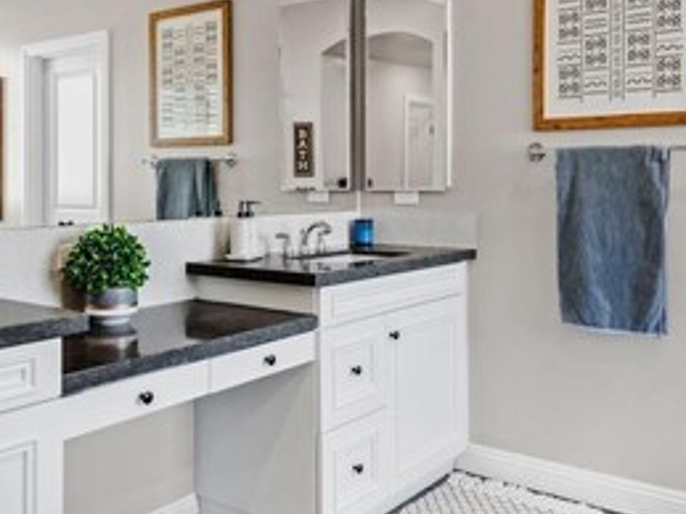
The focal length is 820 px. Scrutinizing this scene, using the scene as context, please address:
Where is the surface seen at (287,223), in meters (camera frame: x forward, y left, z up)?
(3.16, 0.22, 0.13)

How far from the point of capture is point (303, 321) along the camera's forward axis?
2.44 metres

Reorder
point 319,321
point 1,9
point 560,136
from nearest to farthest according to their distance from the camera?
1. point 1,9
2. point 319,321
3. point 560,136

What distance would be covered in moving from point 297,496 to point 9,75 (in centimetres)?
149

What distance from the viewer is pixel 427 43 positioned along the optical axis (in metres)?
3.26

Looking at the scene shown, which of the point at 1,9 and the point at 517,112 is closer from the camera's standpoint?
the point at 1,9

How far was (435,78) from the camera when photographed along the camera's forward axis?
10.7 feet

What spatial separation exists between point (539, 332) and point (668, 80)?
1.01 metres

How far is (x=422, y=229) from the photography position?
11.1 ft

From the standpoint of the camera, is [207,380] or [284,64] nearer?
[207,380]

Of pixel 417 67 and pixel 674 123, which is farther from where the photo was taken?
pixel 417 67

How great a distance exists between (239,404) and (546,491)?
124 centimetres

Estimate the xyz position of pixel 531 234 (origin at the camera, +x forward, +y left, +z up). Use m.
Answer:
(3.13, -0.70, 0.09)

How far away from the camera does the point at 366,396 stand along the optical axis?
2.73 metres

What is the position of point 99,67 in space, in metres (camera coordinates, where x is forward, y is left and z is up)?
(2.40, 0.73, 0.57)

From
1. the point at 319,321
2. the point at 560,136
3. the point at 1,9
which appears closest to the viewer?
the point at 1,9

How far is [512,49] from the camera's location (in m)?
3.10

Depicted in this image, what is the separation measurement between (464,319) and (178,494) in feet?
4.16

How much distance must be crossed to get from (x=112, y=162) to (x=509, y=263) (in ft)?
5.08

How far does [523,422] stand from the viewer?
10.6 ft

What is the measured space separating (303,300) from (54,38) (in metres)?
1.06

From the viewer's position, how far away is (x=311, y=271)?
2.58 metres

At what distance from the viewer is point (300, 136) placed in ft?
10.5
